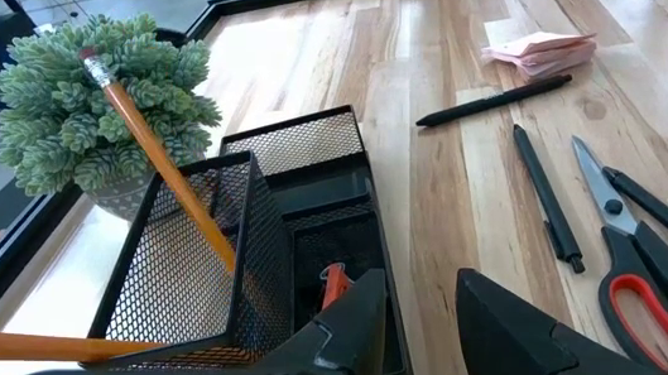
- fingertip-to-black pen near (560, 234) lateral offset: 9.3 centimetres right
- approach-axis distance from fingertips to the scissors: 11.0 centimetres
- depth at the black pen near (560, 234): 24.8 centimetres
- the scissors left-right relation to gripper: Right
